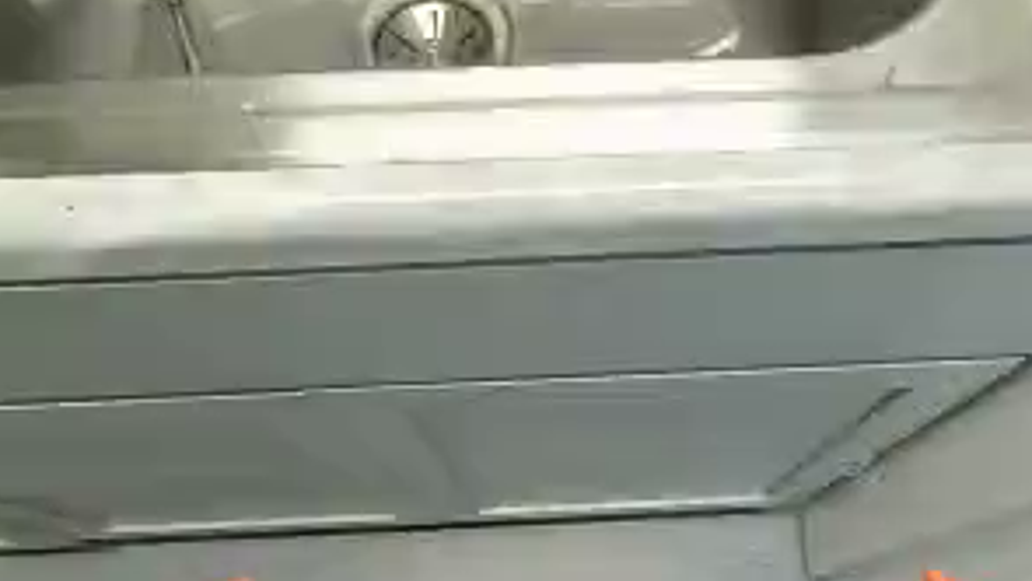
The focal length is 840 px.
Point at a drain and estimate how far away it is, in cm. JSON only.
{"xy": [428, 22], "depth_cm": 60.7}
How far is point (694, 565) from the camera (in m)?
1.161
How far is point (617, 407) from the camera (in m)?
0.588
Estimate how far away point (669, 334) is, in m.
0.445
